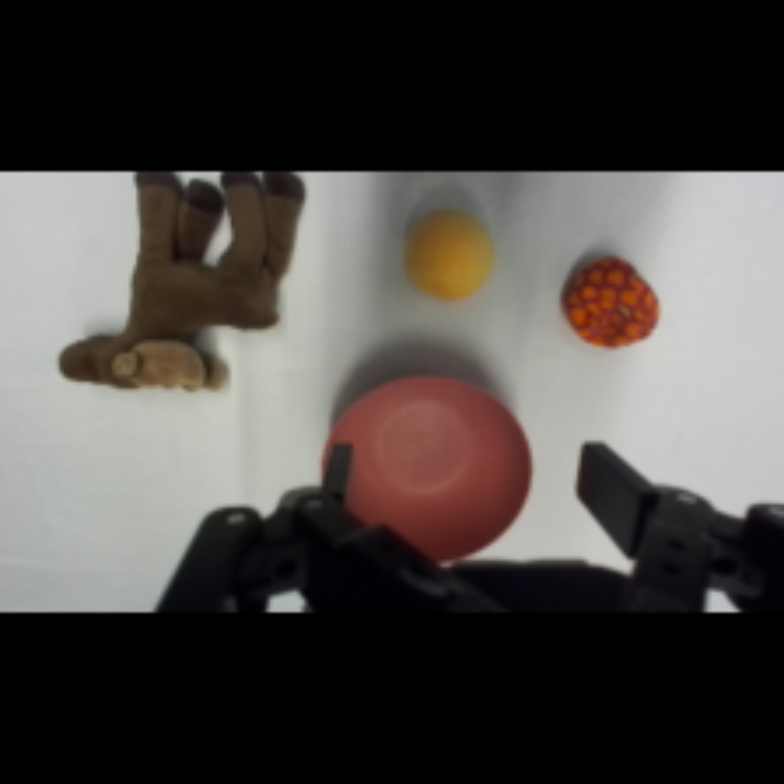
Q1. Determine the physical width of the plain yellow ball near (449, 253). I need it in cm. Round it.
A1. I'd say 6 centimeters.

Q2. the pink bowl near (428, 463) vs the red ball near (610, 302), which is further away
A2. The pink bowl.

